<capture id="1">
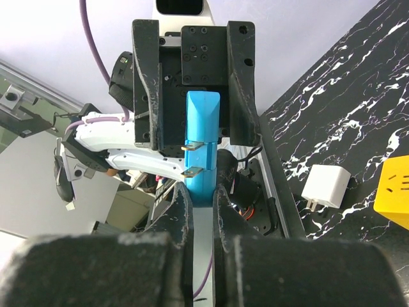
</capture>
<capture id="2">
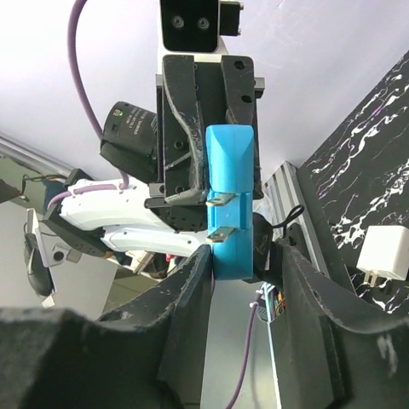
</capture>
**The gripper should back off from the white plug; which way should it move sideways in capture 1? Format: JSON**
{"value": "left"}

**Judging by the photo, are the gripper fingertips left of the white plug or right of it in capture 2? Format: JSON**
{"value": "left"}

